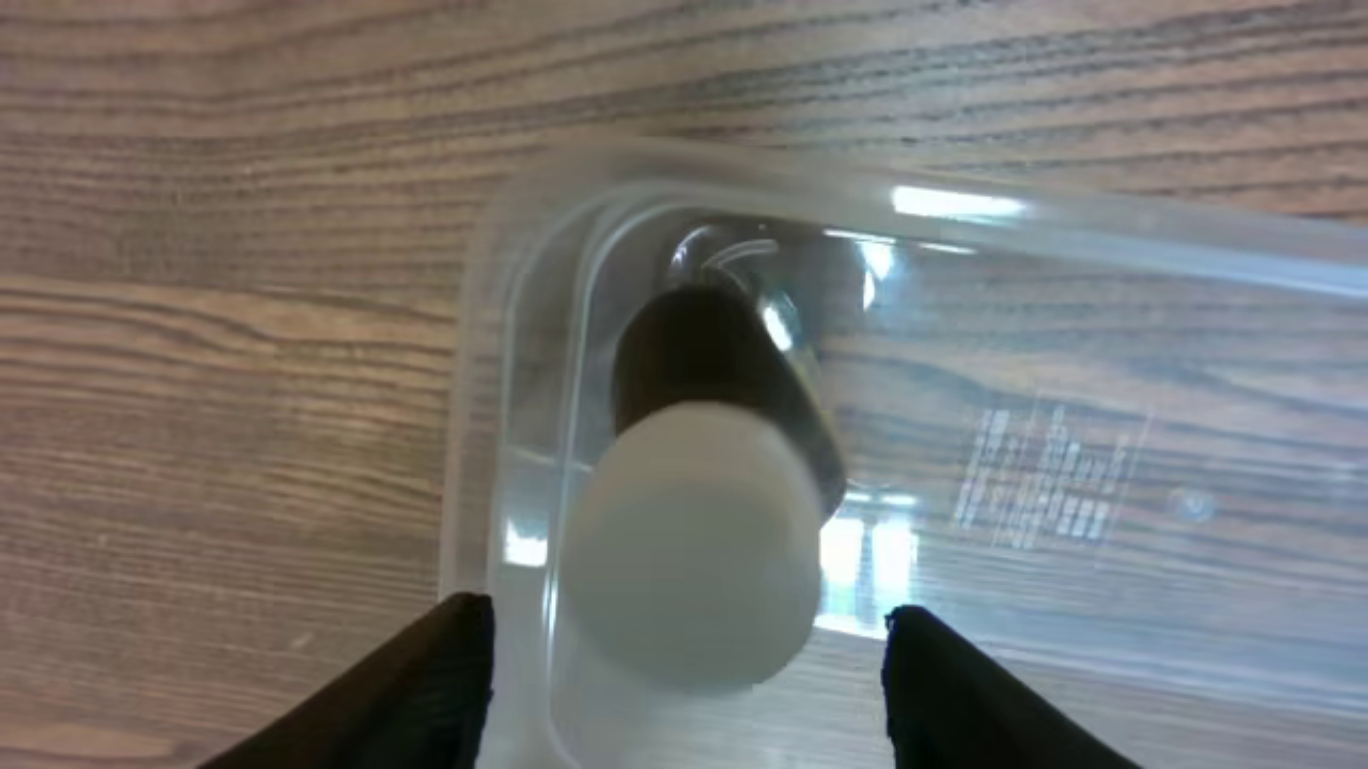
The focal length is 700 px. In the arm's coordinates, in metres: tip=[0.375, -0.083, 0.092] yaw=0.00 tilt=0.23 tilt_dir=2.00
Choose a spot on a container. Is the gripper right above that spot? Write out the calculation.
Container: at (1080, 355)
Spot straight below the gripper: (680, 632)
Error right in the picture ≈ 0.091 m
Error up in the picture ≈ 0.022 m
Picture right, in the arm's axes = (cos(yaw), sin(yaw)) = (cos(0.00), sin(0.00)) = (1.000, 0.000)
Picture up, in the arm's axes = (-sin(yaw), cos(yaw)) = (0.000, 1.000)
Move = error right × picture right + error up × picture up = 0.091 × (1.000, 0.000) + 0.022 × (0.000, 1.000) = (0.091, 0.022) m
Target = tip + move = (0.375, -0.083) + (0.091, 0.022) = (0.466, -0.061) m
Distance to move = √(0.091² + 0.022²) = 0.094 m
Lined up (within 0.02 m)? 0.094 ≥ 0.02, so no
